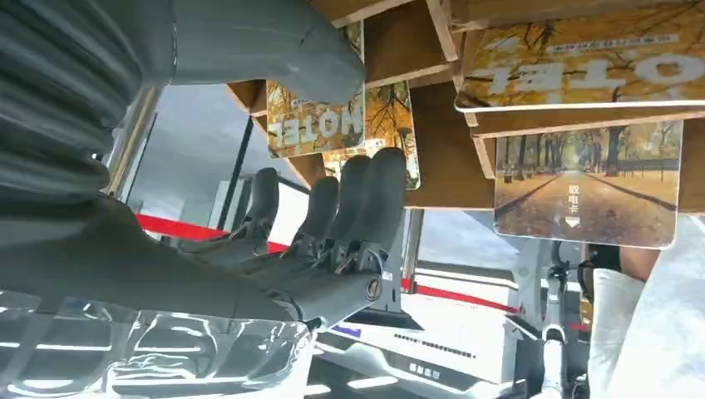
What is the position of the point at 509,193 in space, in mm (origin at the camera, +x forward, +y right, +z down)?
(136, 59, -3)

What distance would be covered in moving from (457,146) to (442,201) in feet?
0.09

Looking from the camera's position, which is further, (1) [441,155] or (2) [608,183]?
(1) [441,155]

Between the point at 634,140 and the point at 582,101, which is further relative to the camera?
the point at 634,140

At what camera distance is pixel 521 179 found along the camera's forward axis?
13.4cm

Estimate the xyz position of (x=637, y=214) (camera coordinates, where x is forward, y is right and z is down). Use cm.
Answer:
(11.4, 9.1, 0.4)

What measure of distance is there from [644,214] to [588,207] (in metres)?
0.01

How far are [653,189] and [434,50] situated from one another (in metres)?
0.08

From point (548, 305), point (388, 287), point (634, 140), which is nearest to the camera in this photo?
point (634, 140)

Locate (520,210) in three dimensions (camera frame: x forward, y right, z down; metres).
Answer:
(0.135, 0.063, 0.003)

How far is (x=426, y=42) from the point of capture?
4.72 inches

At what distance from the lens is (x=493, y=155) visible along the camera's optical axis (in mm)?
135

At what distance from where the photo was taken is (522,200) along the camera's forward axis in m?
0.13

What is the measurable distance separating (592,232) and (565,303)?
2.04 m

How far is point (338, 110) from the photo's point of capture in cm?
13.4

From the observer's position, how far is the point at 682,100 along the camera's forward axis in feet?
0.20

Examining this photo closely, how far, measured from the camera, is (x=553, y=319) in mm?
1807

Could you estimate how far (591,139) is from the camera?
12.0 cm

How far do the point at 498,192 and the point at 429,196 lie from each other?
3.1 centimetres

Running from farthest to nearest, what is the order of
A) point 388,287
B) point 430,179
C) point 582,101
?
point 388,287 > point 430,179 > point 582,101

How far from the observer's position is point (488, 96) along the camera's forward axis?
0.08 m

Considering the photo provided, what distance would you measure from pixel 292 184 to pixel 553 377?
2.44 m

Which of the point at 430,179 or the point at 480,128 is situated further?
the point at 430,179
